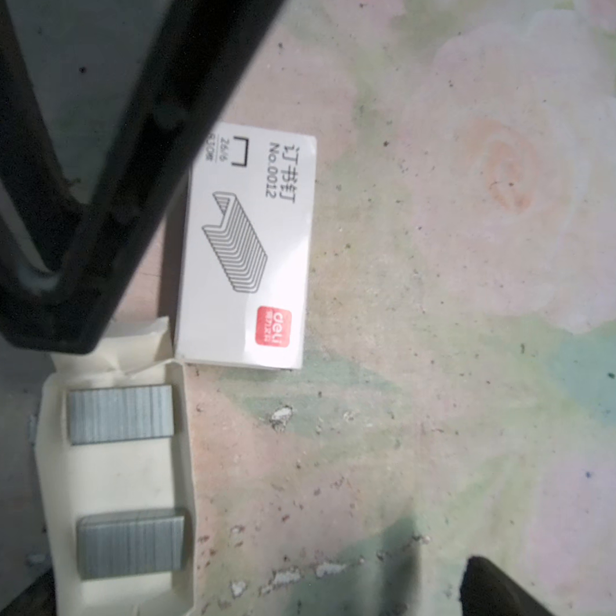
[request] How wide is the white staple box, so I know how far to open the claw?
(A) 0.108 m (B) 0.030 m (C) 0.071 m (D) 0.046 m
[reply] B
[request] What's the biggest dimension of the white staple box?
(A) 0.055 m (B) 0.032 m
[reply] A
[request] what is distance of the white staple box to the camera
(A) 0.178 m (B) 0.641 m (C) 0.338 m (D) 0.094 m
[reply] D
